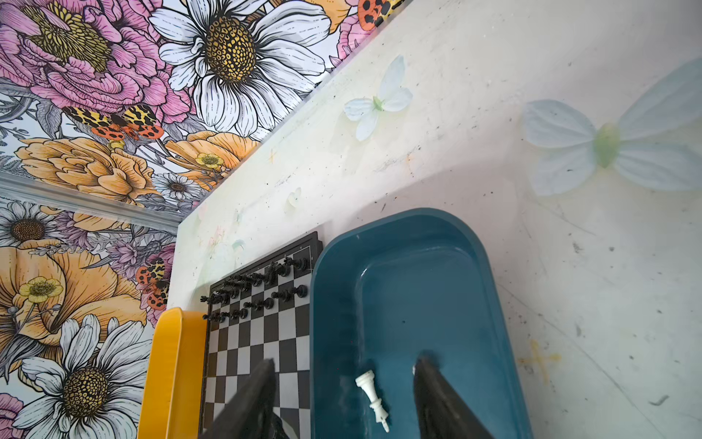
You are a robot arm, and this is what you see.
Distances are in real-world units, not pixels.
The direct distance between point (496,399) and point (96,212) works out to 39 in.
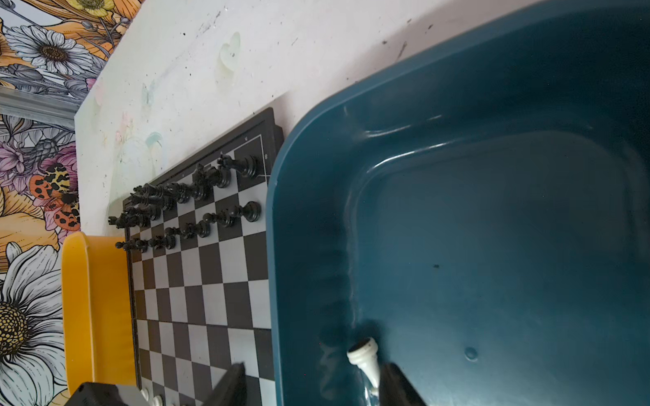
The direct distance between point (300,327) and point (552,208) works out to 5 in.
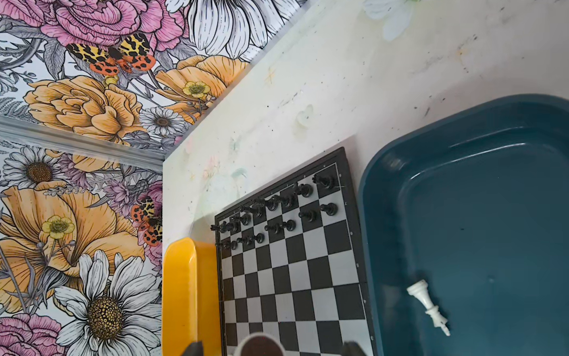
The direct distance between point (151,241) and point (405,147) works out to 32 in.
